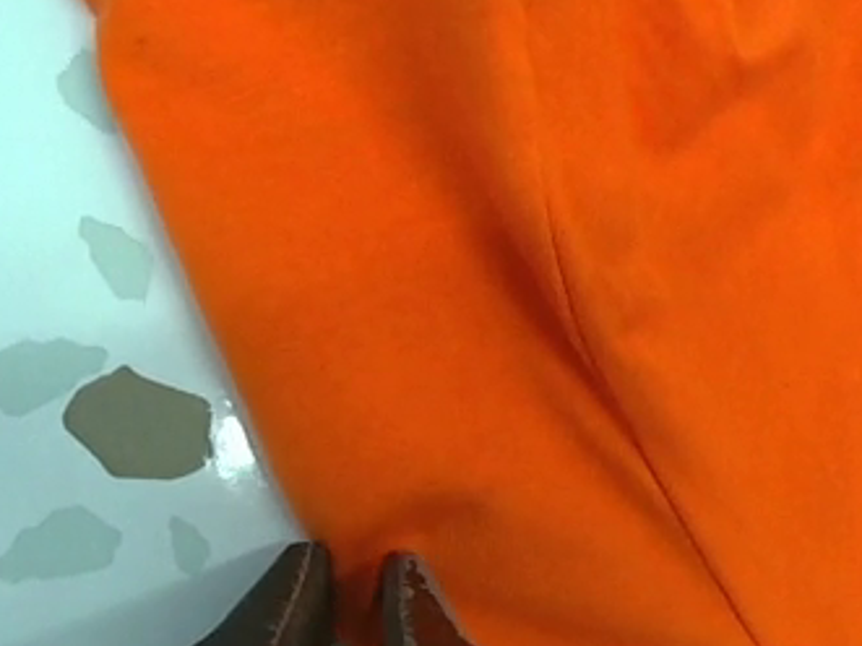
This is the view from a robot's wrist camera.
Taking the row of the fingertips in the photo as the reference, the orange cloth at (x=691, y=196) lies above it.
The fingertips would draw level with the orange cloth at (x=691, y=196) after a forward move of 0.052 meters.
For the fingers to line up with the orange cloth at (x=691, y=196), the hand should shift 0.054 meters right.
